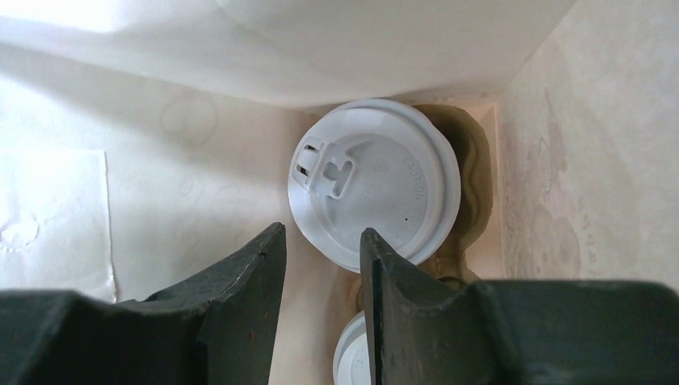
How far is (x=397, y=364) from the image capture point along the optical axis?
0.060 metres

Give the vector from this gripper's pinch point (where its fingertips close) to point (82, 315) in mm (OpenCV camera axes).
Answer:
(-21, -5, -113)

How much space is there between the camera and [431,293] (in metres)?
0.076

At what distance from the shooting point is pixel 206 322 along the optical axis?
61mm

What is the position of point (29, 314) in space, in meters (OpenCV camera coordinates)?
(-0.030, 0.012, 0.033)

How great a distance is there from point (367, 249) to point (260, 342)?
1.73 inches

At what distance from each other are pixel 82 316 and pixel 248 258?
66mm

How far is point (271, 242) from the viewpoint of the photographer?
0.395ft

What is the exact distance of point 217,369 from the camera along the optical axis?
6.8 centimetres

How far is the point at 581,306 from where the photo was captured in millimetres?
33

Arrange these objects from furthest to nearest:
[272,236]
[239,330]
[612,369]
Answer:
1. [272,236]
2. [239,330]
3. [612,369]

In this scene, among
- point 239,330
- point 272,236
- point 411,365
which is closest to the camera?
point 411,365

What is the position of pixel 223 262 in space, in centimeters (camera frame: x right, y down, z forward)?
(-3.3, 2.1, 10.0)

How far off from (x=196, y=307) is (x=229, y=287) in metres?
0.022

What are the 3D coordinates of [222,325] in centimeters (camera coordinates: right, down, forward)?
(-2.3, 2.7, 7.0)

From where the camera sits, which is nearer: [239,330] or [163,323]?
[163,323]

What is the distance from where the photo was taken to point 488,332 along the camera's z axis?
32 mm

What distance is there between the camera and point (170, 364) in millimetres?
55

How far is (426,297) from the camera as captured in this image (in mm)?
73

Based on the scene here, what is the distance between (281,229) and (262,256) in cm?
3.4

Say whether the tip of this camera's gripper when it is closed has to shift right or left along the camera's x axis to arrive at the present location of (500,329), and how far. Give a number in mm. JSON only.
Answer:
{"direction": "right", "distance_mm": 21}

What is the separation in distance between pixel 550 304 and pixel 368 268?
7.3 centimetres

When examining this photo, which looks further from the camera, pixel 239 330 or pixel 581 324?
pixel 239 330

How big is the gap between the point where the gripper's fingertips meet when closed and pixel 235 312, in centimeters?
7.5

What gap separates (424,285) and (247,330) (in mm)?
47

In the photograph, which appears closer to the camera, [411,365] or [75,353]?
[75,353]
